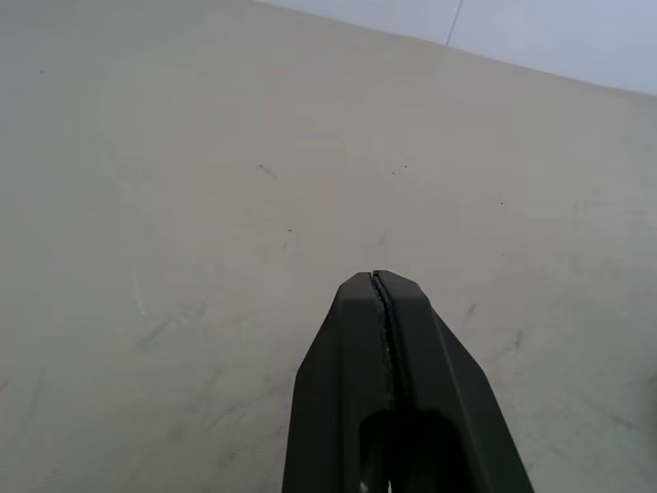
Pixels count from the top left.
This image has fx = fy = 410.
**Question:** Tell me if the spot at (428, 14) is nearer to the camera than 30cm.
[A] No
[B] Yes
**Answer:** A

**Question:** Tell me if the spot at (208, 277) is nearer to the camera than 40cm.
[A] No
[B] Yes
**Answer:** B

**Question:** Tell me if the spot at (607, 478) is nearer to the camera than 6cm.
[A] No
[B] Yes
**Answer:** A

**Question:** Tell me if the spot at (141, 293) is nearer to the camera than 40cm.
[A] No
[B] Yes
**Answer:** B

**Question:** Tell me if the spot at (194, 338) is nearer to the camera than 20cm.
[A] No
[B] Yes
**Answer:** B

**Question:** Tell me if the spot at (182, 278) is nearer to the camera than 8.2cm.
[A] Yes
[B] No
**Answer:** B

